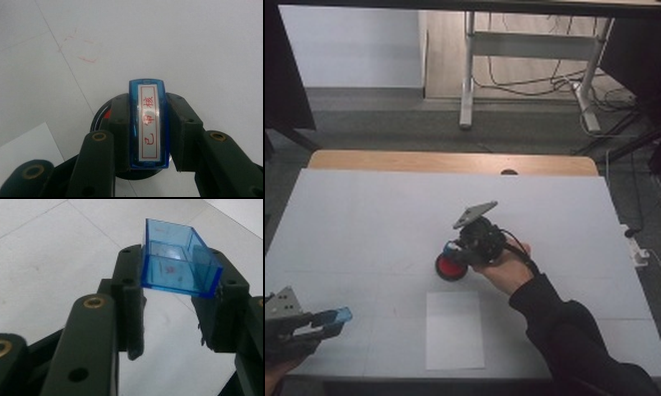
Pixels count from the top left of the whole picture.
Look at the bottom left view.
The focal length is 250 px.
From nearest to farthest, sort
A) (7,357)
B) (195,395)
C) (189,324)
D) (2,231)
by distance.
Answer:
(7,357)
(195,395)
(189,324)
(2,231)

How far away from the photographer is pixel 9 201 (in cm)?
22.2

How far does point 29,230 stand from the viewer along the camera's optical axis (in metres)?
0.210

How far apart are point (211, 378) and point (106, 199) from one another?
17.8 centimetres

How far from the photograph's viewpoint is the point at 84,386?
0.052 metres

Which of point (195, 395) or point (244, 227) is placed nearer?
point (195, 395)

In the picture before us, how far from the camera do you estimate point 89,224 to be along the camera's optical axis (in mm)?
217

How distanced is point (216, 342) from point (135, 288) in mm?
37

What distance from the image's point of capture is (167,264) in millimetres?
87

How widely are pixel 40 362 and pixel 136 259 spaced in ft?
0.166

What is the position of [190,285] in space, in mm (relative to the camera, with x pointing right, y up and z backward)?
(22, 4, -90)

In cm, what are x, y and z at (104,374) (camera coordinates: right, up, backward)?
(-0.6, -1.7, -5.4)

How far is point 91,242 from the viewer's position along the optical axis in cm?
20.9

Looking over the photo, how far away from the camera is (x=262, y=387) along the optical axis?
0.229 ft

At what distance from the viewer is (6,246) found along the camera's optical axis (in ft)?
0.663

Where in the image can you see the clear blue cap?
(177, 262)

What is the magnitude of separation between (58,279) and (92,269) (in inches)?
1.05

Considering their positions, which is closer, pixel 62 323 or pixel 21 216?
pixel 62 323
